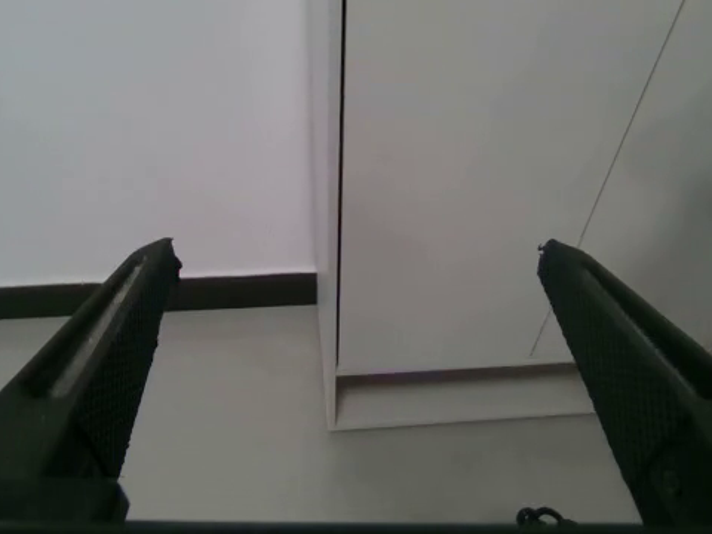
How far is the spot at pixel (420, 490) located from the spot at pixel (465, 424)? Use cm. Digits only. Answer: 13.3
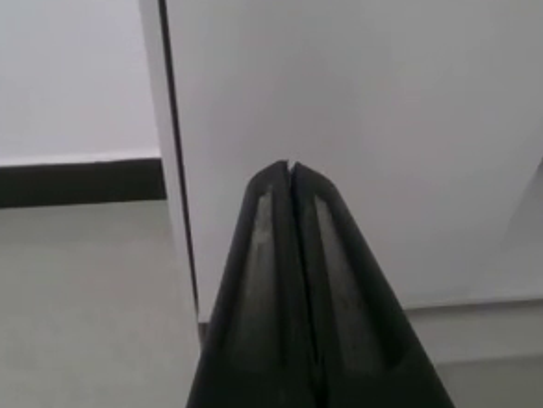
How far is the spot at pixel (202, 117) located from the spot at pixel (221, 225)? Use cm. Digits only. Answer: 10.4
